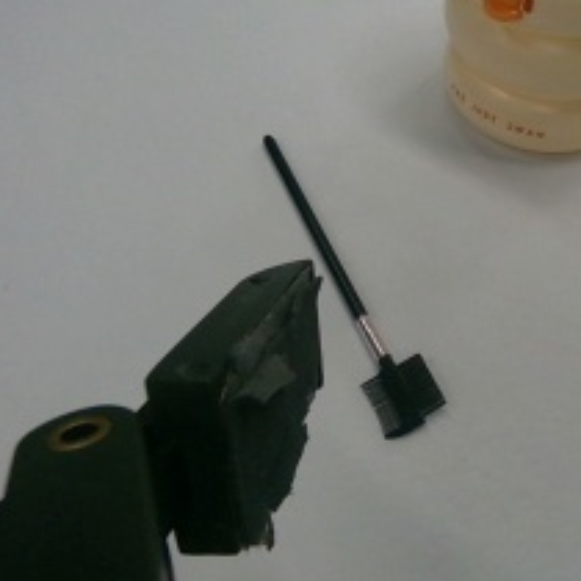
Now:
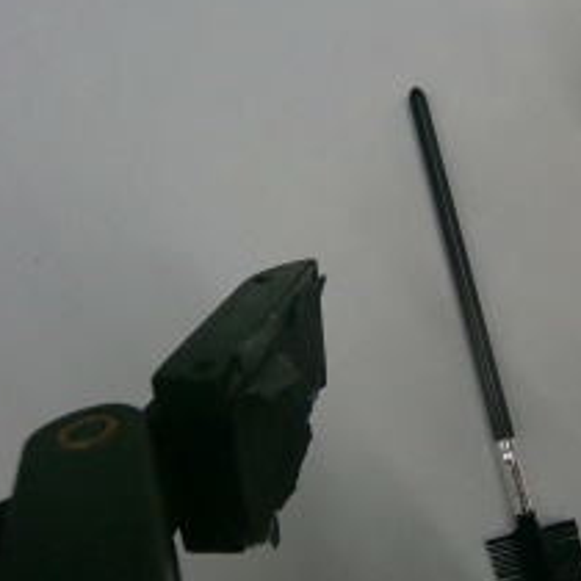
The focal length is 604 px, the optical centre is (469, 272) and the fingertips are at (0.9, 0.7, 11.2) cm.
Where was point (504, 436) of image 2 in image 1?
[360, 313]
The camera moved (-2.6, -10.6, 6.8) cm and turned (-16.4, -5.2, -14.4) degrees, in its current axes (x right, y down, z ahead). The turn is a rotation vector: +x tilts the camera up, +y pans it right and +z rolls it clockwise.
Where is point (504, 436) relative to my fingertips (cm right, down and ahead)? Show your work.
In image 1: (360, 313)
Lens distortion: small
With the camera's turn undone = (360, 313) rotated by (16.4, 5.2, 14.4) degrees = (429, 118)
Parallax in y = 118 - 436 = -318 px
Pixels from centre = 118 - 272 = -154 px
Depth = (focal length × move down - pixels from centre × move ahead) / parallax = (604 × (-10.6) - (-154) × 6.8) / (-318) = (-6402.4 - (-1047.2)) / (-318) = -5355.2 / (-318) = 16.8 cm
Right of the camera = (x - centre x) × depth / focal length = (504 - 469) × 16.8 / 604 = 1.0 cm
Down from the camera = (y - centre y) × depth / focal length = (436 - 272) × 16.8 / 604 = 4.6 cm
Offset = (right, down, depth) - fingertips = (1.0, 4.6, 16.8) - (0.9, 0.7, 11.2) = (0.1, 3.9, 5.6) cm
Is that point where the fingertips would close? no
